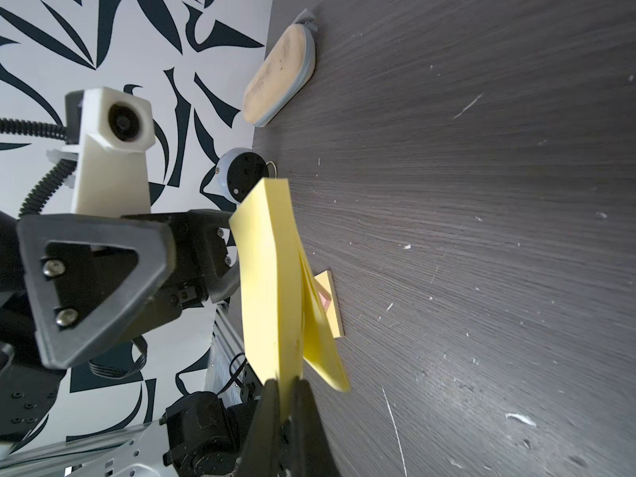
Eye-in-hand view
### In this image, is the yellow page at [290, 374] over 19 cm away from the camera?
No.

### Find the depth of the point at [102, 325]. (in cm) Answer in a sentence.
The point at [102, 325] sits about 10.2 cm away.

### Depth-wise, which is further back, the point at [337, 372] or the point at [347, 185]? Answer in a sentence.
The point at [347, 185] is further.

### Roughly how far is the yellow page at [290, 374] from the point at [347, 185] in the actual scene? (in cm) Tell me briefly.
About 26.8 cm.

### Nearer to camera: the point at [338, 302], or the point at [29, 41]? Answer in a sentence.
The point at [338, 302] is closer.

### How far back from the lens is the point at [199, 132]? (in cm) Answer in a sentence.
It's about 56.1 cm away.

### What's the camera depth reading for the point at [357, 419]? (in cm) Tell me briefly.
About 28.9 cm.

